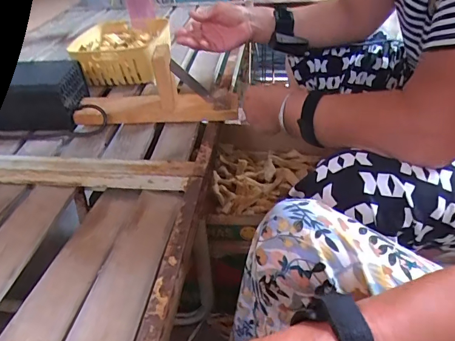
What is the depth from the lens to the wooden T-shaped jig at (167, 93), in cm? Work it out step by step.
Opposite edges: (75, 111), (237, 106)
Physical size across the view ≈ 26.8 cm
Size in the image = sqrt((237 - 75)^2 + (111 - 106)^2) = 162 px
Focal length ≈ 400 px
Depth = focal length * physical size / size in the image = 400 * 26.8 / 162 = 66.2 cm
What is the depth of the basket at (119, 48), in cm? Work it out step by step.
Opposite edges: (67, 51), (170, 44)
Physical size across the view ≈ 21.5 cm
Size in the image = sqrt((170 - 67)^2 + (51 - 44)^2) = 103 px
Depth = focal length * physical size / size in the image = 400 * 21.5 / 103 = 83.5 cm
